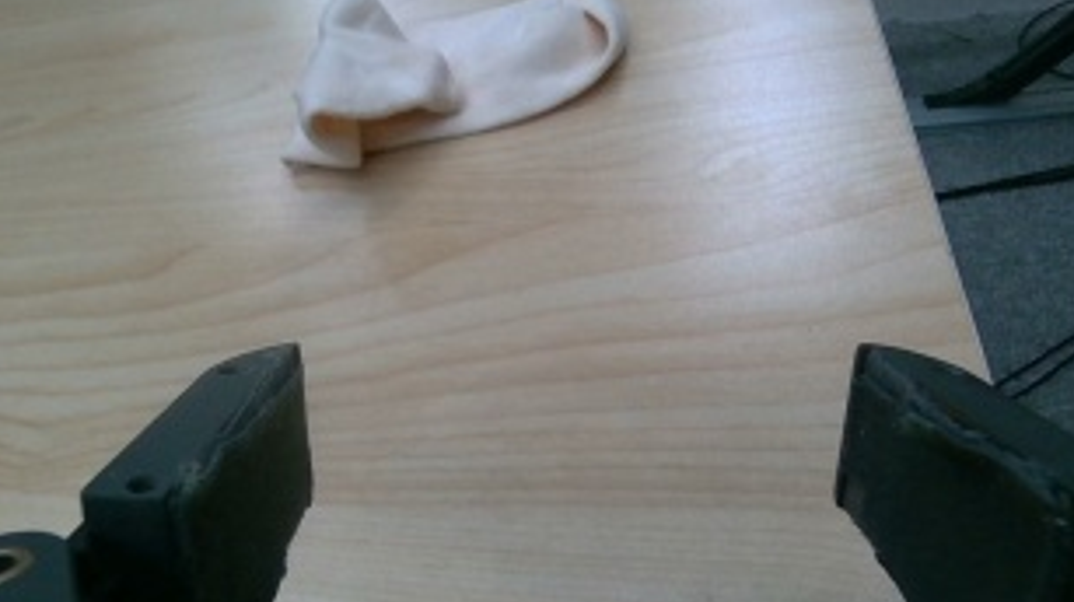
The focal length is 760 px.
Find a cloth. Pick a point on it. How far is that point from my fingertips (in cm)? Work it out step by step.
Where the fingertips would meet: at (572, 408), depth ≈ 11.2 cm
Cloth: at (456, 78), depth ≈ 26.0 cm
Forward = object depth - fingertip depth = 26.0 - 11.2 = 14.8 cm
Right of the fingertips ≈ -2.8 cm
Down from the fingertips ≈ -10.2 cm
Straight-line distance = √(forward² + right² + down²) = √(14.8² + (-2.8)² + (-10.2)²) = 18.2 cm
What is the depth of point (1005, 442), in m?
0.070
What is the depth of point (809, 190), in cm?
18.3
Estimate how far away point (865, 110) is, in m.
0.201
